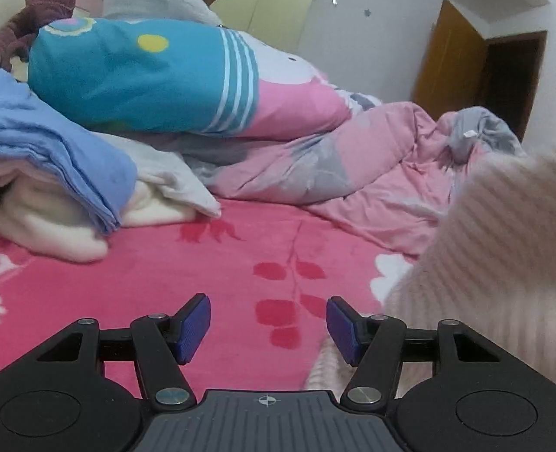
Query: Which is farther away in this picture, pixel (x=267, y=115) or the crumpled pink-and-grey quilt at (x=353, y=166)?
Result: It's the crumpled pink-and-grey quilt at (x=353, y=166).
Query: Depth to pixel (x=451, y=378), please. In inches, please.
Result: The camera is 2.5 inches from pixel (x=451, y=378).
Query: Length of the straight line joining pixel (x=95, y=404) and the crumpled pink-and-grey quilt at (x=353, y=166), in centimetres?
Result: They're about 68.3 centimetres apart.
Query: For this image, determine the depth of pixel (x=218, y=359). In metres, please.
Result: It's 0.239 metres away.
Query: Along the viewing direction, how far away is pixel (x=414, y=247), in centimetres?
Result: 61.1 centimetres, roughly.
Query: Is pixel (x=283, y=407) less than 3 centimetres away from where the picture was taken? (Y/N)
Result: N
